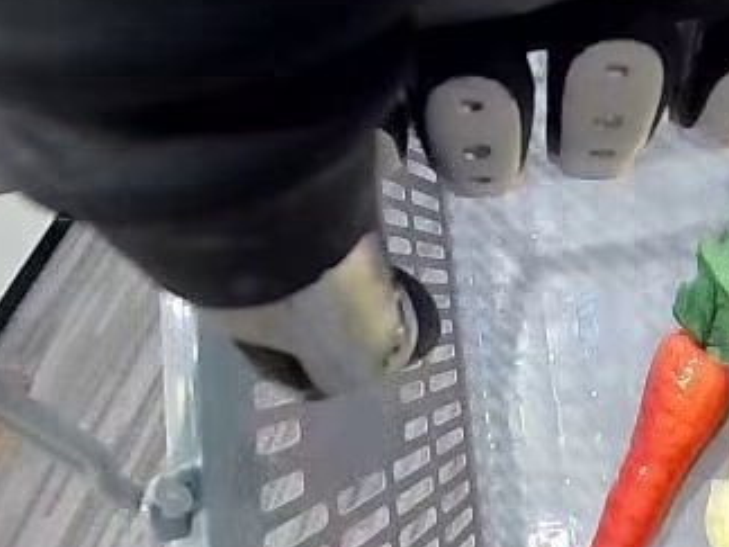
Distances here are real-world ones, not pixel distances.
Measured point to point, point (268, 169) and point (509, 239) are twenty-eight centimetres apart.
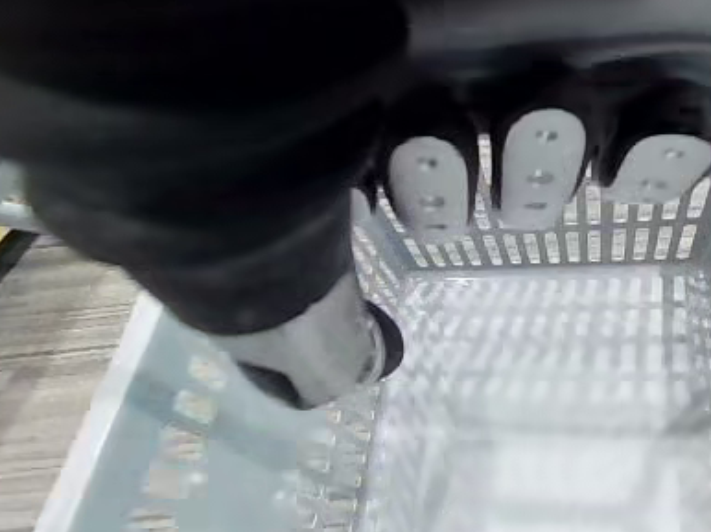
Measured point to point, point (229, 282) and point (417, 527) are thirty centimetres apart.
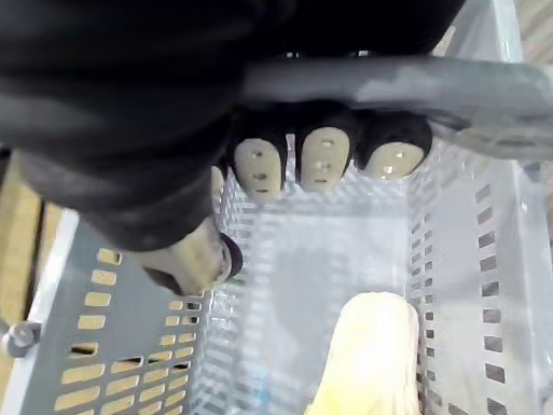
Measured point to point, point (381, 218) and point (529, 360) are twenty-one centimetres apart.
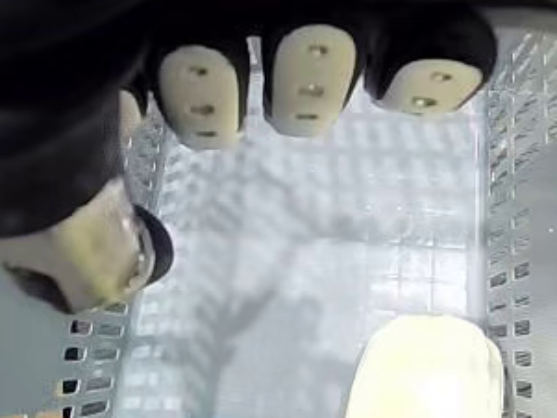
Measured point to point, point (215, 80) and point (322, 230) are twenty-six centimetres apart.
